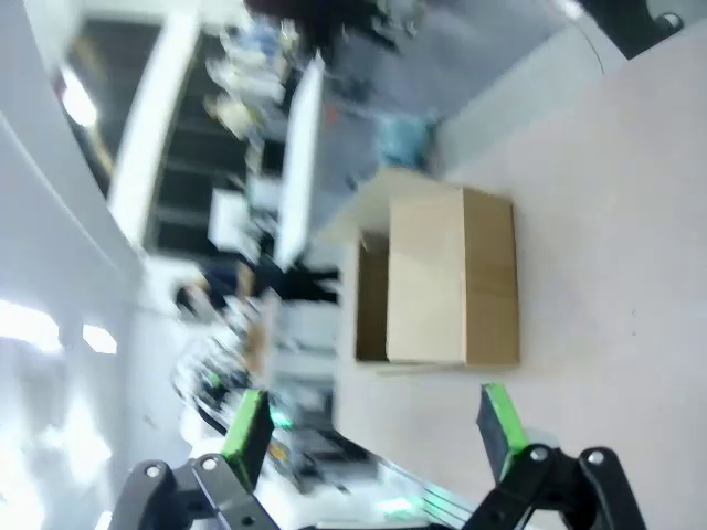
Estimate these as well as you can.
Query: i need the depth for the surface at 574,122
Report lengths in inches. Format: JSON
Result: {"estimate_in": 18.7}
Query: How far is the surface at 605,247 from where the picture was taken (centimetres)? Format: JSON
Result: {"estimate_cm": 42.2}
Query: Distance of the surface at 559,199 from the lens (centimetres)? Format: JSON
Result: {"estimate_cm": 50.9}
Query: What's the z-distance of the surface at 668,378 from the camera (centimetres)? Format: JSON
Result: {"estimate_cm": 31.5}
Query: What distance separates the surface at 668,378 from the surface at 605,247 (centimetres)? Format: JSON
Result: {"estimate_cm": 17.8}
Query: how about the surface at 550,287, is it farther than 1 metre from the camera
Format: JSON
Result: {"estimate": false}
